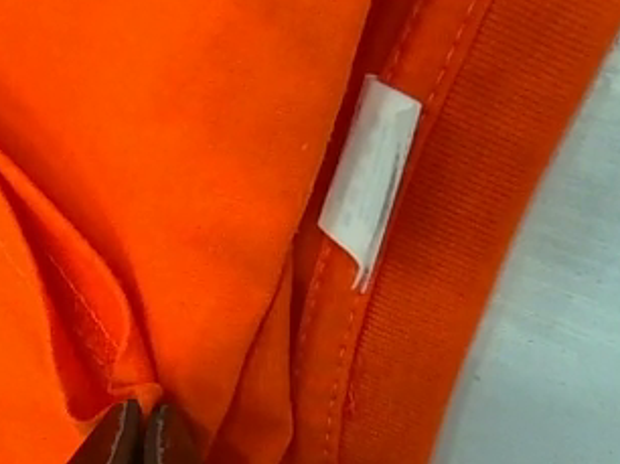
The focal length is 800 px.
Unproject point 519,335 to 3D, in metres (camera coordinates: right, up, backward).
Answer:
(0.034, -0.017, -0.135)

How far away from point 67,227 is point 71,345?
2.5cm

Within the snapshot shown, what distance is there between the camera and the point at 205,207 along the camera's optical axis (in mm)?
142

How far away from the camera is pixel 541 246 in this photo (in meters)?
0.132

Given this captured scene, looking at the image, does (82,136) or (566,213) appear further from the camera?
(82,136)

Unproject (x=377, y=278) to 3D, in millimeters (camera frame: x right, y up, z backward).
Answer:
(11, -8, -140)

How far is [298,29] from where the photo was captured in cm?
13.5

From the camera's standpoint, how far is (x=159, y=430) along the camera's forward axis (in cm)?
12.4

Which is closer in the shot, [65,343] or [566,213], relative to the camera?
[566,213]

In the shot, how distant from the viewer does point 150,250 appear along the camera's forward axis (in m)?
0.148

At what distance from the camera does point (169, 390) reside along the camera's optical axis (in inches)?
5.80

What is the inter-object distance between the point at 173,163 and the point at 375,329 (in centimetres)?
4.7

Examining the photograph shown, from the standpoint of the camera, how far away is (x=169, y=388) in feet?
0.483

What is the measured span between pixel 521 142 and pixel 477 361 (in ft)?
0.118

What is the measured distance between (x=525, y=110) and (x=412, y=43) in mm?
20

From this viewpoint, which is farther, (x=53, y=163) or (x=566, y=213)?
(x=53, y=163)

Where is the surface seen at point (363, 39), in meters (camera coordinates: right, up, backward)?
(0.008, 0.031, -0.137)

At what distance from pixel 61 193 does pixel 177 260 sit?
0.104ft

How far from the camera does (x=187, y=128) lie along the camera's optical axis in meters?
0.144

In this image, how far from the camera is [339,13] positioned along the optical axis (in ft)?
0.432
